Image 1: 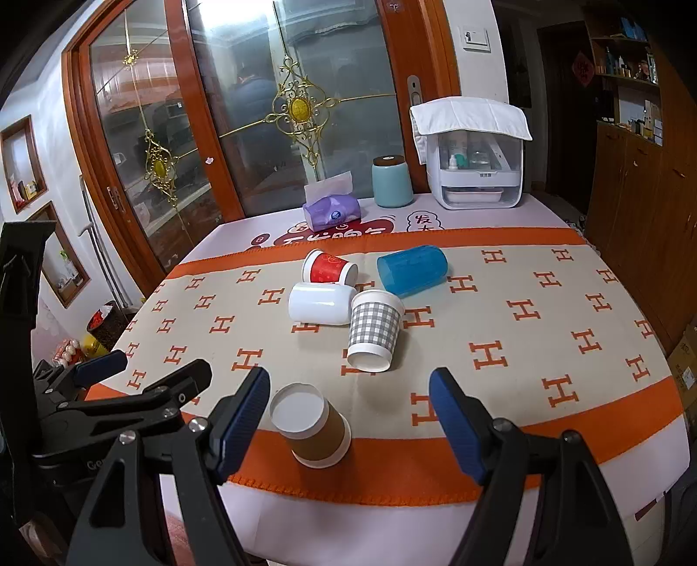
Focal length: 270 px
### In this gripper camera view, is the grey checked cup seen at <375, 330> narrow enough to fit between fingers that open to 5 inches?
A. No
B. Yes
B. Yes

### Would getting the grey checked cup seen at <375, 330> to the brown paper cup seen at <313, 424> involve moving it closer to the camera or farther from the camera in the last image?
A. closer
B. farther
A. closer

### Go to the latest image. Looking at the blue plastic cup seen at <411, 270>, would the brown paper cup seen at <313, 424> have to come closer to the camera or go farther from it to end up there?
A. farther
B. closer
A. farther

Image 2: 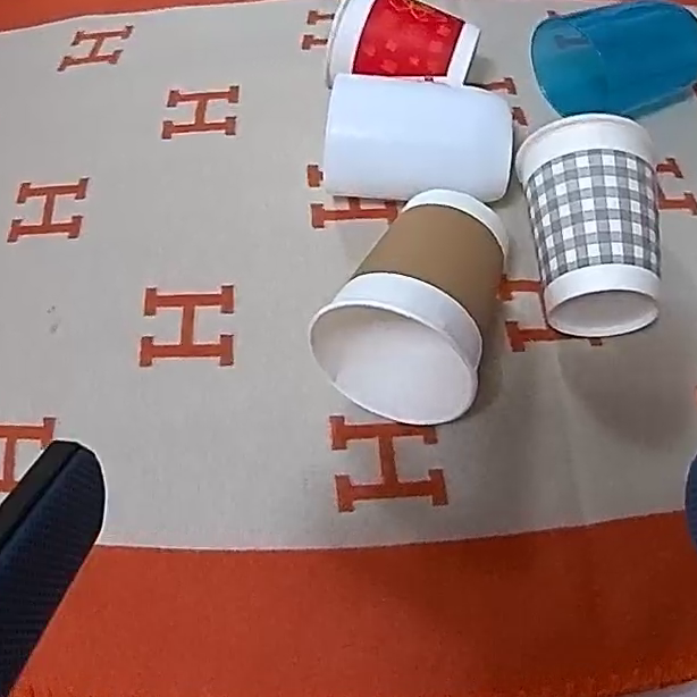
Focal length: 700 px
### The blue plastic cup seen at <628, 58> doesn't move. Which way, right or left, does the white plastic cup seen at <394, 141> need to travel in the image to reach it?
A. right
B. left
A. right

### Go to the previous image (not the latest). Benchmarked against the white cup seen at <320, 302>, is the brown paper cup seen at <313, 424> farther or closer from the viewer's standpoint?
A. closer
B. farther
A. closer

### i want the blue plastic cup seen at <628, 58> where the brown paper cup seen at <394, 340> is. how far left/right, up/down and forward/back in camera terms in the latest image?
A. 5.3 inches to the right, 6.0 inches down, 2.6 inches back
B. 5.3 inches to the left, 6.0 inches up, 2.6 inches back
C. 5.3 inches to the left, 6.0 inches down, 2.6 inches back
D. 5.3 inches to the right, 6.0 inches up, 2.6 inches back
C. 5.3 inches to the left, 6.0 inches down, 2.6 inches back

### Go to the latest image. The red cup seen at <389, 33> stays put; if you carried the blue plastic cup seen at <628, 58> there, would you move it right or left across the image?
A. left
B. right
A. left

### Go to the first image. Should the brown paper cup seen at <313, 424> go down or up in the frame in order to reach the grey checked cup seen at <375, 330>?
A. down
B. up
B. up

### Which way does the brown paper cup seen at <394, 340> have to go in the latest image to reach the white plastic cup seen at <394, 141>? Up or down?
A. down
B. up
B. up

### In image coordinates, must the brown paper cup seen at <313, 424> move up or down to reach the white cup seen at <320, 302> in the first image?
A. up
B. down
A. up

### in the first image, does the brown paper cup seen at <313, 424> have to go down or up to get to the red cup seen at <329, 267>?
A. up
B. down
A. up

